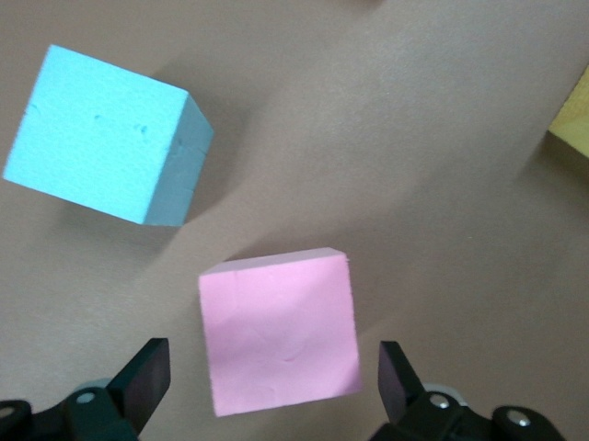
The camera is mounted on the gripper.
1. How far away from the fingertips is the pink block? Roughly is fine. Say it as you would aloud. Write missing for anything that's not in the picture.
twenty-four millimetres
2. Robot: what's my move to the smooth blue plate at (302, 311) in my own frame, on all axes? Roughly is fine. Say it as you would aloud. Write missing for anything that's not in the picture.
missing
